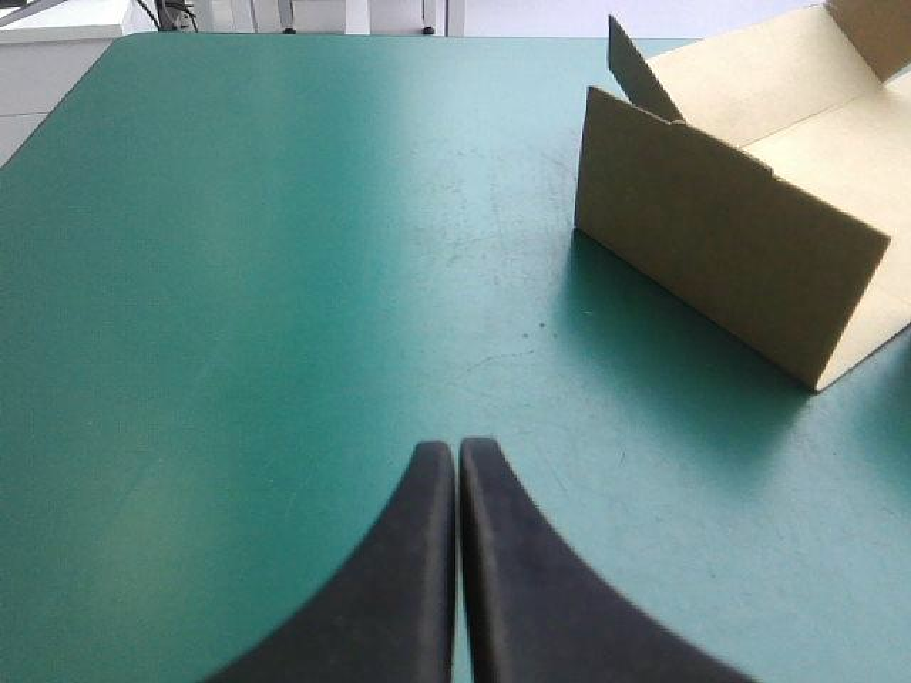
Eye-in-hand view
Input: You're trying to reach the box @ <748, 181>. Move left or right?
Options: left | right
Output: right
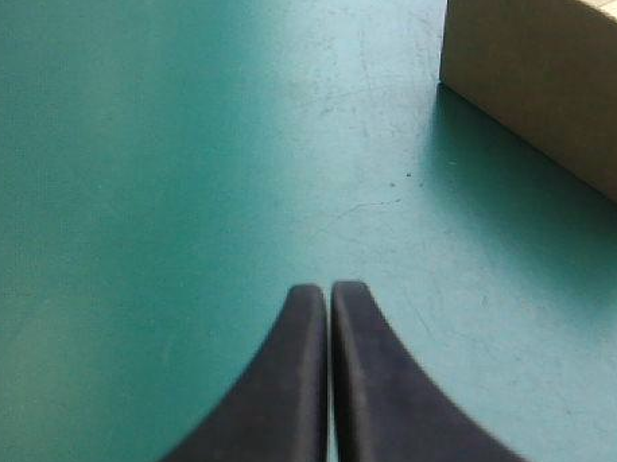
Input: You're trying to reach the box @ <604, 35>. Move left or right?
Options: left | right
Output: right
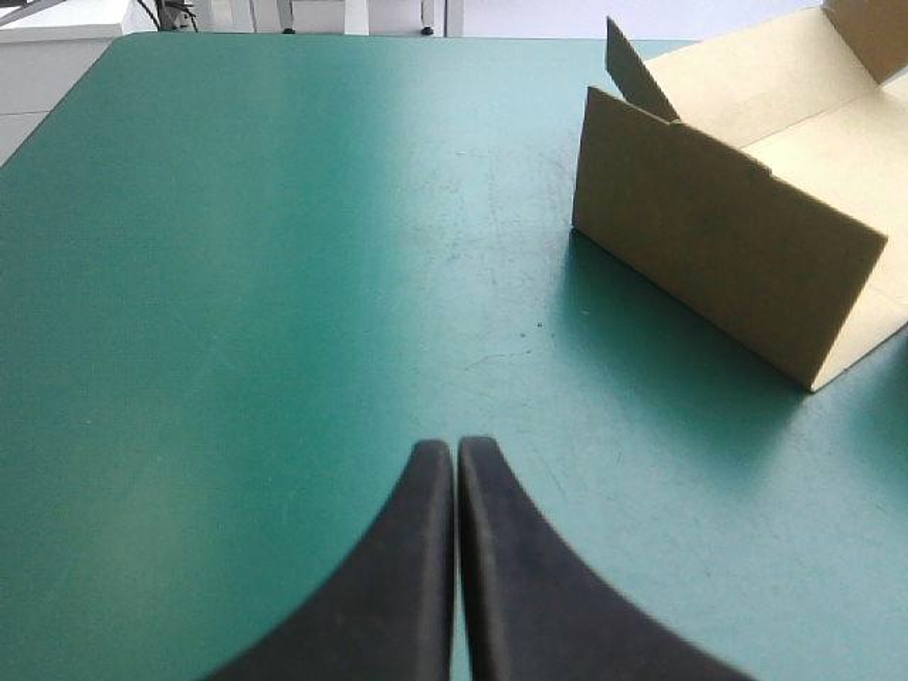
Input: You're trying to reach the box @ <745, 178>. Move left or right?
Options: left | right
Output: right
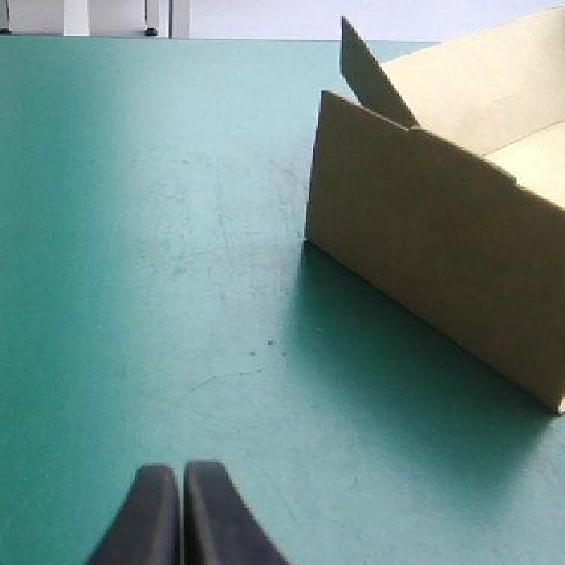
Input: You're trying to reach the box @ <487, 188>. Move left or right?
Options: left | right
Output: right
